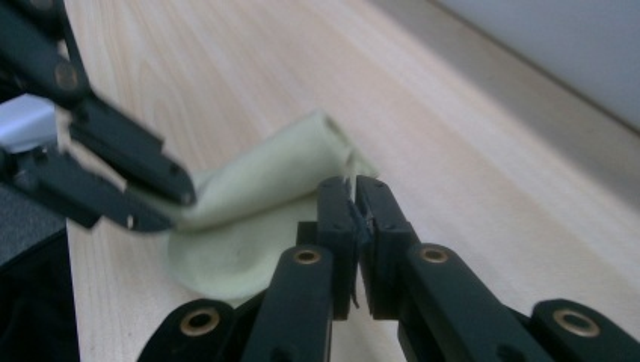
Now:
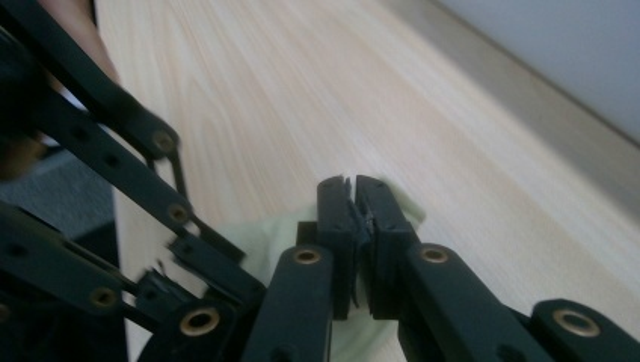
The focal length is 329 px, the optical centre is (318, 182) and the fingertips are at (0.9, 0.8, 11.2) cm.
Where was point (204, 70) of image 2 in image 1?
[156, 51]
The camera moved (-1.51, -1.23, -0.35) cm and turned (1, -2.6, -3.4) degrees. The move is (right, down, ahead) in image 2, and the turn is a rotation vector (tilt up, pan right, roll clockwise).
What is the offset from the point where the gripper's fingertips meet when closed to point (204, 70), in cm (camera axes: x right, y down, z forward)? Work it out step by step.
Same point in image 1: (156, 51)
Lens distortion: small
Without the rotation = (156, 51) rotated by (-1, 2.6, 3.4) degrees = (183, 52)
Parallax in x = 183 − 204 = -21 px
Pixels from centre = 183 − 318 = -135 px
Depth = (focal length × move right − pixels from centre × move ahead) / parallax = (329 × (-1.51) − (-135) × (-0.35)) / (-21) = (-496.79 − 47.25) / (-21) = -544.04 / (-21) = 25.9 cm
Right of the camera ≈ -9.1 cm
Down from the camera ≈ -8.9 cm
From the fingertips = (right, down, depth) − fingertips = (-9.1, -8.9, 25.9) − (0.9, 0.8, 11.2) = (-10.0, -9.7, 14.7) cm
Would closing now pinch that exact spot? no
